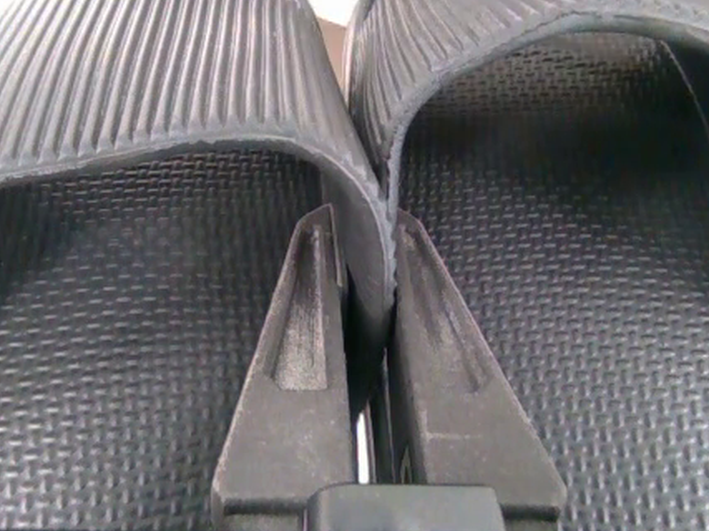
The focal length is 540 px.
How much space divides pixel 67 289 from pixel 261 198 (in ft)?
0.210

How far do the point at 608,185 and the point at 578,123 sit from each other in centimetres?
2.6

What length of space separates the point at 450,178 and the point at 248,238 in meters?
0.071

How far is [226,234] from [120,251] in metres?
0.033

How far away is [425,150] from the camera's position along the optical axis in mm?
187

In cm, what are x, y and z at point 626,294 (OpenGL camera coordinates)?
(8.4, -0.9, -17.4)

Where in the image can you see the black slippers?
(339, 105)

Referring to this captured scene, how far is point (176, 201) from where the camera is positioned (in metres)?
0.169

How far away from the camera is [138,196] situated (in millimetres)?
168

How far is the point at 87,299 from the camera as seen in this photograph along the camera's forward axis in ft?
0.506

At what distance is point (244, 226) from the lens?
167 millimetres

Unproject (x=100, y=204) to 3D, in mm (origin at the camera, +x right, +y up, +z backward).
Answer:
(-80, 19, -164)

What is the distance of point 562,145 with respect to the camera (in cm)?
19.4

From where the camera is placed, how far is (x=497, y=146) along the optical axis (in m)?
0.191

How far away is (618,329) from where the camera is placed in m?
0.168
